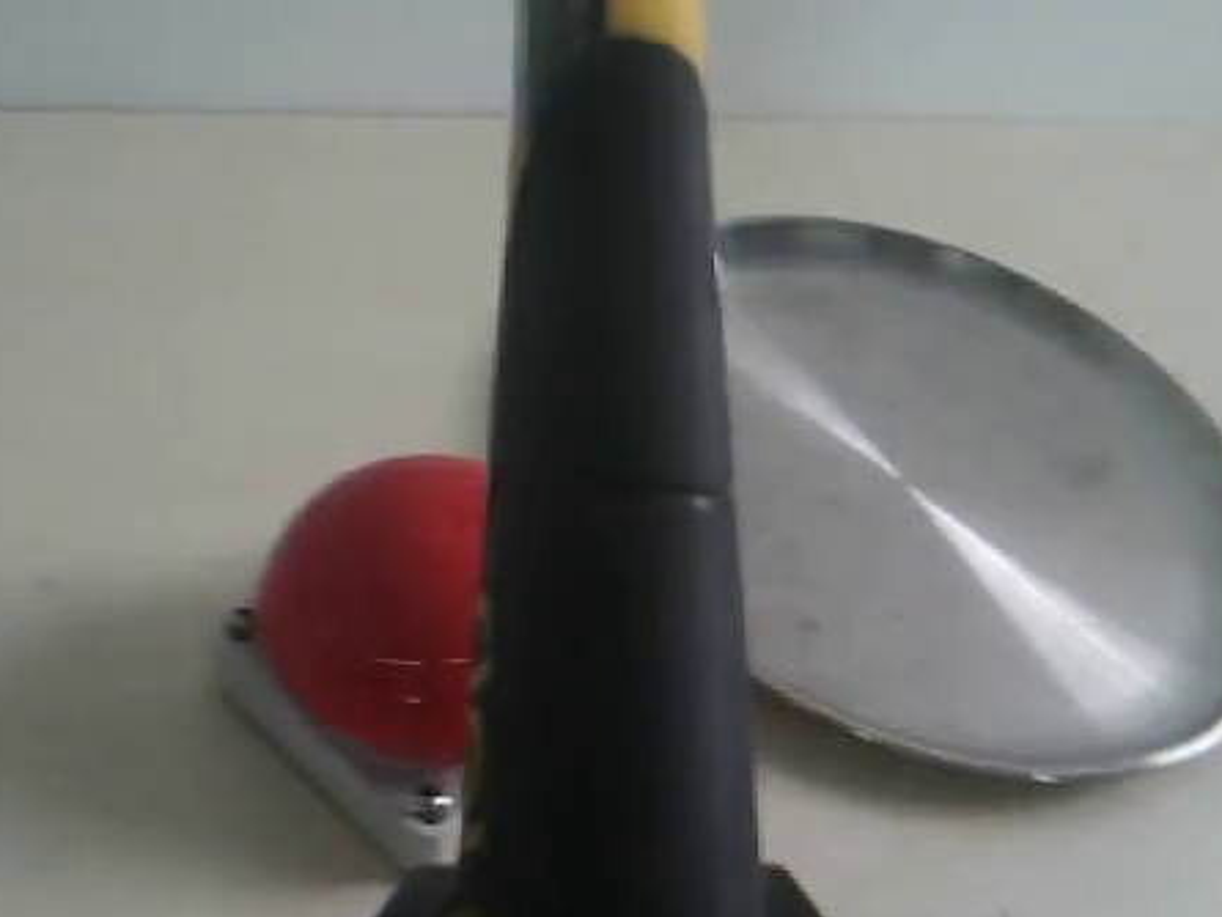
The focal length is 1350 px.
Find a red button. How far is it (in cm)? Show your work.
Position in the image: (366, 597)
Edges: (354, 738), (382, 462)
Size in pixels = √((382 − 354)² + (738 − 462)²) = 277 px
True size ≈ 7.1 cm
Distance = focal length × true size / size in pixels = 1350 × 7.1 / 277 = 34.6 cm
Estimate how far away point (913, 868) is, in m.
0.385
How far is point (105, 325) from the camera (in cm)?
46.1
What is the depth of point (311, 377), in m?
0.465
